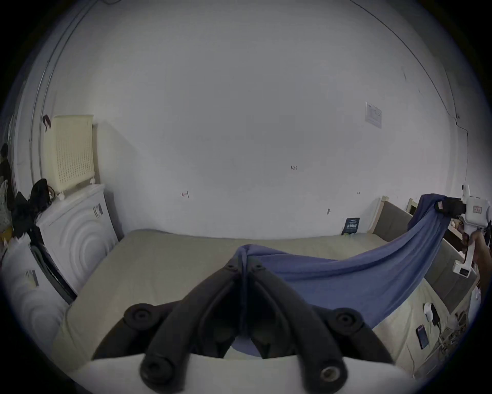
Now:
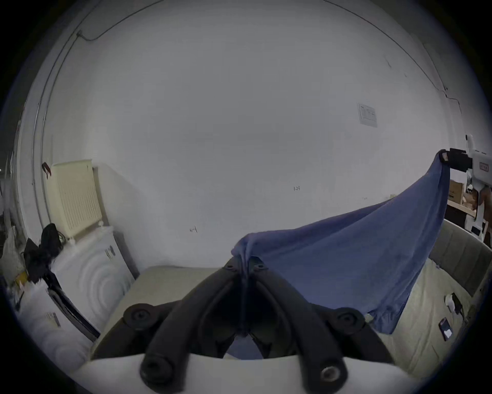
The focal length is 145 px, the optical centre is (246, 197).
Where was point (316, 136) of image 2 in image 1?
[320, 122]
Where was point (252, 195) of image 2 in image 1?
[249, 166]
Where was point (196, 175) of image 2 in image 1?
[197, 139]
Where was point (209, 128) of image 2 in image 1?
[218, 96]
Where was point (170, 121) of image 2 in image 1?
[180, 84]
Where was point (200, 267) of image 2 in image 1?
[186, 234]
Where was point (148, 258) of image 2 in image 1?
[135, 220]
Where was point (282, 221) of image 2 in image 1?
[275, 198]
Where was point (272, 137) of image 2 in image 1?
[278, 114]
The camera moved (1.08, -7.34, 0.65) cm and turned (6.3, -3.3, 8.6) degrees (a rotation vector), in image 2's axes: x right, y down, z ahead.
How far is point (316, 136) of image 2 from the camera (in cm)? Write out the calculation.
Match in image 1: (320, 122)
Lens distortion: too large to triangulate
Depth ≈ 74.9 cm
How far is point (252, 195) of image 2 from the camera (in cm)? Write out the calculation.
Match in image 1: (249, 166)
Lens distortion: small
Without the rotation = (249, 166) rotated by (-6.3, 3.3, -8.6) degrees = (254, 182)
Disparity in y = 182 - 195 = -13 px
Pixels from centre = 182 - 197 = -15 px
Depth = (focal length · move down - pixels from centre · move ahead) / disparity = (145 · (-7.34) - (-15) · 0.65) / (-13) = (-1064.3 - (-9.75)) / (-13) = -1054.55 / (-13) = 81.1 cm
